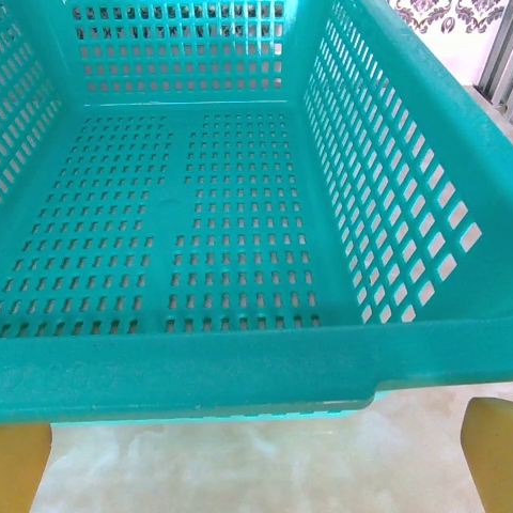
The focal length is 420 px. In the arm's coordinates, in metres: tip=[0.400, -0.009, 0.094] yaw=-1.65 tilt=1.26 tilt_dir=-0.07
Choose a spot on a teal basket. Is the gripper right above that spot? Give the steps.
Teal basket: pixel (191, 208)
Spot straight below the gripper: (257, 419)
Gap right in the image ≈ -0.041 m
Gap up in the image ≈ 0.174 m
Image right, in the arm's axes = (cos(yaw), sin(yaw)) = (cos(-1.65), sin(-1.65)) = (-0.079, -0.997)
Image up, in the arm's axes = (-sin(yaw), cos(yaw)) = (0.997, -0.079)
Move = gap right * image right + gap up * image up = -0.041 * (-0.079, -0.997) + 0.174 * (0.997, -0.079) = (0.177, 0.027) m
New position = tip + move = (0.400, -0.009) + (0.177, 0.027) = (0.577, 0.018) m
Distance to move = sqrt(0.177^2 + 0.027^2) = 0.179 m
Lined up (within 0.02 m)? 0.179 >= 0.02, so no
